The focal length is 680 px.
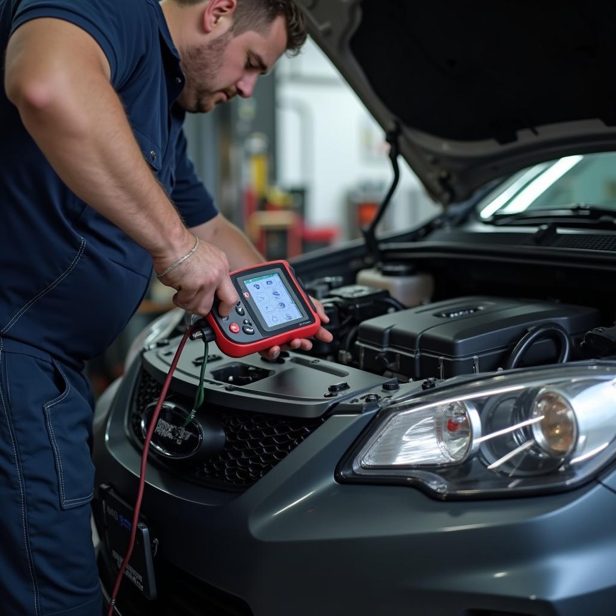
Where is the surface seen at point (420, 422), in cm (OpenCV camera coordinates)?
(17, 17, 102)

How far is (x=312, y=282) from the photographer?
74.2 inches

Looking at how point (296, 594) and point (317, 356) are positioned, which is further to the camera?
point (317, 356)

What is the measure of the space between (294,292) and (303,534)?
0.54 metres

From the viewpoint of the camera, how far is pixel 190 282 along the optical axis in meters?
1.10

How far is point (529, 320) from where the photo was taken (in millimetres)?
1302

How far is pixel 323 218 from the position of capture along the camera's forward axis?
10547 millimetres

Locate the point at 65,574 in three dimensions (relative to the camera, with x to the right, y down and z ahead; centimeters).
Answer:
(-42, 47, 119)

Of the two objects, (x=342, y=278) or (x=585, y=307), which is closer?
(x=585, y=307)

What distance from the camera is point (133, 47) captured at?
108 cm

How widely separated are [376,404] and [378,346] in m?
0.32

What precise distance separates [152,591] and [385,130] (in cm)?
140

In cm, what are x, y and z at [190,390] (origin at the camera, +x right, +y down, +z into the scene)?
(-22, 15, 128)

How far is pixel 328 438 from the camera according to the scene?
1036mm

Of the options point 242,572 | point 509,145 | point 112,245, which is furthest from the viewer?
point 509,145

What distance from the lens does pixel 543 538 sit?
2.74 feet

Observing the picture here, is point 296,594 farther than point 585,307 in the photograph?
No

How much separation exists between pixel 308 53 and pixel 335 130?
3.96 ft

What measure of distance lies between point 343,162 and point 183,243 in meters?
9.77

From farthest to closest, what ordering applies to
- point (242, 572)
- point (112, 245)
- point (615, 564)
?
point (112, 245) > point (242, 572) > point (615, 564)

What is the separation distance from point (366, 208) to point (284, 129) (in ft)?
5.56

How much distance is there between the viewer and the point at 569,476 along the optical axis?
0.88 metres

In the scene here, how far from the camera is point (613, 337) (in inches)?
45.1
